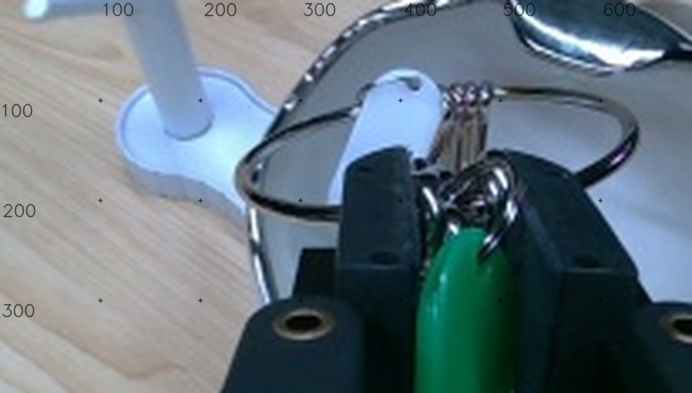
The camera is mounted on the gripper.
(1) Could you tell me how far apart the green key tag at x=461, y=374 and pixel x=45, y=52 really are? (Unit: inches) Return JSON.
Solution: {"result_in": 13.0}
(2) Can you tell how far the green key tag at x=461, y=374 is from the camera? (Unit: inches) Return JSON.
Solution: {"result_in": 3.2}
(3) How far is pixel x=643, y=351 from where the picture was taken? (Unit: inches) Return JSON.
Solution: {"result_in": 2.7}
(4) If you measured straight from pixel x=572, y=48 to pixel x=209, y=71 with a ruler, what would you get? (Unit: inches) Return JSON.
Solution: {"result_in": 7.4}
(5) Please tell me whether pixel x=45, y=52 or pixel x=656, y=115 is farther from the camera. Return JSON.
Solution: {"result": "pixel x=45, y=52"}
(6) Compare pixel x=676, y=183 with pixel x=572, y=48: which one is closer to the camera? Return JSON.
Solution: {"result": "pixel x=572, y=48"}
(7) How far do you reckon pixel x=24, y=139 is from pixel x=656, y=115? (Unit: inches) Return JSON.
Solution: {"result_in": 10.2}
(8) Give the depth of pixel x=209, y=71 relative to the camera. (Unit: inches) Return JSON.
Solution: {"result_in": 12.5}
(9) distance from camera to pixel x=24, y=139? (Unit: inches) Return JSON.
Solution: {"result_in": 12.7}
